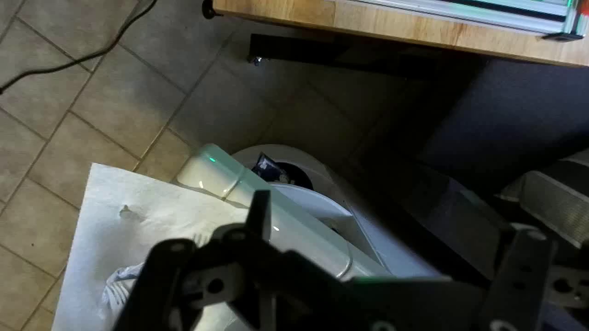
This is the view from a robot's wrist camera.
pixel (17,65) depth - 46.9 in
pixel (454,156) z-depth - 34.5 in
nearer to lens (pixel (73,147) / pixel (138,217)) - pixel (138,217)
